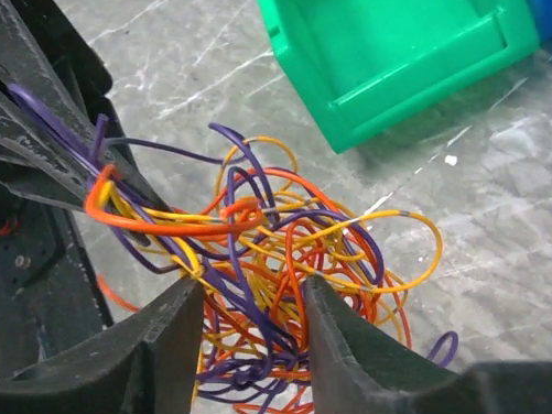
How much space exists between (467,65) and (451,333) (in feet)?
0.462

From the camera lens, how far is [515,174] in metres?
0.259

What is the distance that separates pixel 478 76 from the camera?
10.20 inches

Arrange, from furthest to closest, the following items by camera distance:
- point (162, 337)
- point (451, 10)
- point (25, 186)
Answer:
1. point (451, 10)
2. point (25, 186)
3. point (162, 337)

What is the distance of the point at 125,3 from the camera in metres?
0.494

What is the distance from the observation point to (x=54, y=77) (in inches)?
5.55

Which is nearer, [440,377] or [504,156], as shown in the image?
[440,377]

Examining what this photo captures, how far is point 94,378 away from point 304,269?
0.090 metres

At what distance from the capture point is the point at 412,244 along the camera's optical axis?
27.3 centimetres

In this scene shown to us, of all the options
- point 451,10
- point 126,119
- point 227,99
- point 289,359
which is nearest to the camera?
point 289,359

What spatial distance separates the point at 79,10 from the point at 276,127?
12.92 inches

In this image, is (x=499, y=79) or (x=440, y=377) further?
(x=499, y=79)

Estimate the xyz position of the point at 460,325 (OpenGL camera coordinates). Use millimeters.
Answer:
(96, -62, -247)

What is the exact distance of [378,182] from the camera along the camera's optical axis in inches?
11.64

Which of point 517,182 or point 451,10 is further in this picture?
point 451,10

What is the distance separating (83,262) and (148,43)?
0.212 meters

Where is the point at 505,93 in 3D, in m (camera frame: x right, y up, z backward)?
(0.131, 0.065, -0.277)

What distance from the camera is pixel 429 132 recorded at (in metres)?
0.291

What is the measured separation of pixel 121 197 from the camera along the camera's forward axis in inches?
5.43

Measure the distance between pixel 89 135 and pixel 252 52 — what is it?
26.7 centimetres

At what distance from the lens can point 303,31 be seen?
1.124ft

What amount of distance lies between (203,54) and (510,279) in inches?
11.74

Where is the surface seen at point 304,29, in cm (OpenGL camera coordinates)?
(2.0, 12.8, -34.8)
